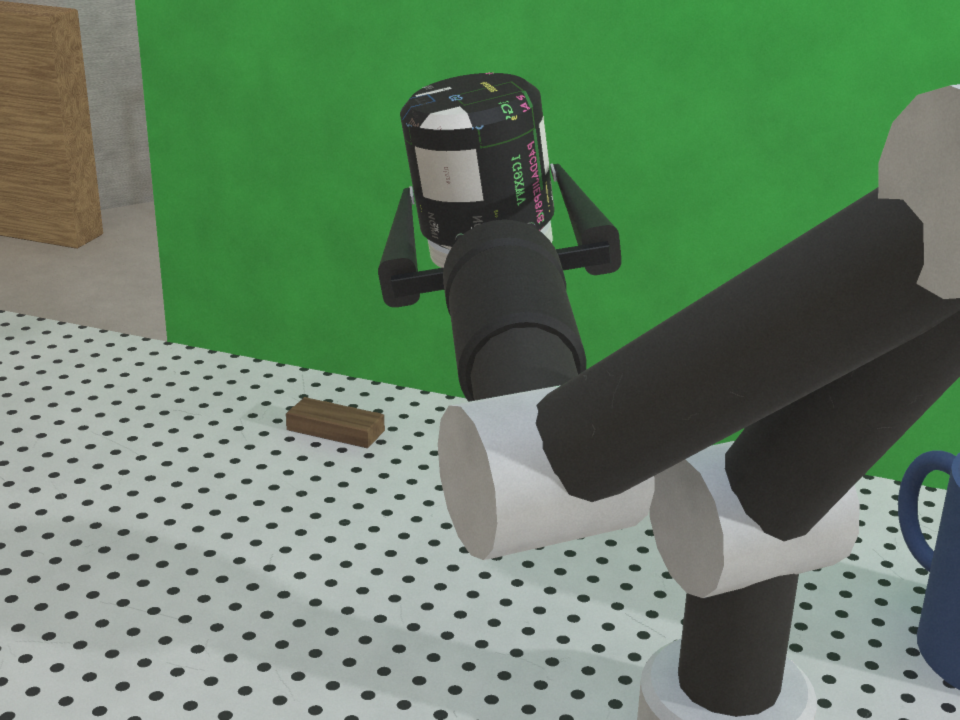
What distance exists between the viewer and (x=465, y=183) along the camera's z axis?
712mm

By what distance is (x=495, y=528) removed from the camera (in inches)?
17.96

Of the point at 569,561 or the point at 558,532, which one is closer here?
the point at 558,532

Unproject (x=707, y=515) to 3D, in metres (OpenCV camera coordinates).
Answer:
(0.087, 0.059, 0.501)

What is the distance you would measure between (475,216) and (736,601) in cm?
28.4

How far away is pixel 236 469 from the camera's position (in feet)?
2.58

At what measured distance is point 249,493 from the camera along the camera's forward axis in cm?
76.3

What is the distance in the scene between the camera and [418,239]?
44.49 inches

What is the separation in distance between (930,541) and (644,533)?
0.16 metres

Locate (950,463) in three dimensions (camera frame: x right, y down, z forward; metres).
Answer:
(0.231, 0.051, 0.644)

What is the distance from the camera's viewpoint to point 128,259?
2.89 meters

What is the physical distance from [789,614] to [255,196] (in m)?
0.76

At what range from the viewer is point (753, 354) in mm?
403

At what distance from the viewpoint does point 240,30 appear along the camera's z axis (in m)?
1.11

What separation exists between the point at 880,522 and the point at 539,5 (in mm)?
484

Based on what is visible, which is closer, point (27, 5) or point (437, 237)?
point (437, 237)

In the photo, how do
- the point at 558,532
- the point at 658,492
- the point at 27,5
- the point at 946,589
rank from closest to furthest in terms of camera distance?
the point at 558,532, the point at 658,492, the point at 946,589, the point at 27,5

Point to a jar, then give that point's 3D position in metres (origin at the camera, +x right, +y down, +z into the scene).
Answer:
(477, 156), at (-0.001, -0.109, 0.704)
